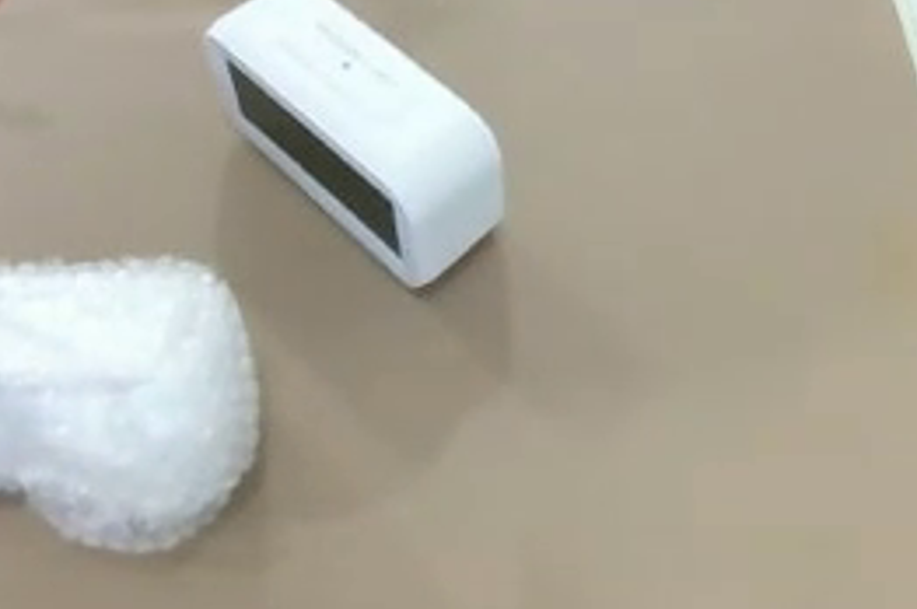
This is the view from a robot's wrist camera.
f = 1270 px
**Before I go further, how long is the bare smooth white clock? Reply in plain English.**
It measures roughly 14.0 cm.

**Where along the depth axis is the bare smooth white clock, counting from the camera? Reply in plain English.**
I'd estimate 47.4 cm.

